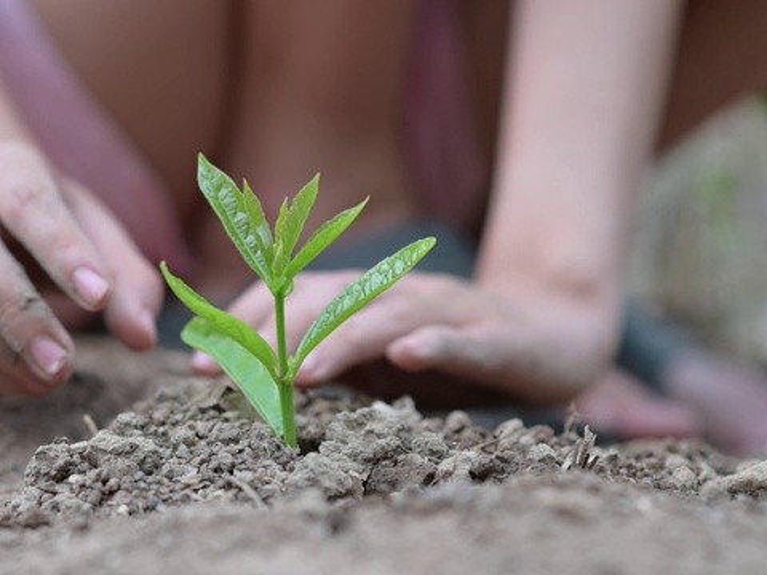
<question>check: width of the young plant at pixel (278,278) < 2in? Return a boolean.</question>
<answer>false</answer>
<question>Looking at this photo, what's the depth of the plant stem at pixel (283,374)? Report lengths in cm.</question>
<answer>roughly 56.9cm</answer>
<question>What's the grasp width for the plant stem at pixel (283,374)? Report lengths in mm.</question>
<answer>roughly 4mm</answer>
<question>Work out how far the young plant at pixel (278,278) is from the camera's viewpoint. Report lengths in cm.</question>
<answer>roughly 55.6cm</answer>
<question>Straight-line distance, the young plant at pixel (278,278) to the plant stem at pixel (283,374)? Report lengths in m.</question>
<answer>roughly 0.033m</answer>
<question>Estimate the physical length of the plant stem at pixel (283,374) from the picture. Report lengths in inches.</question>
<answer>roughly 1.9in</answer>
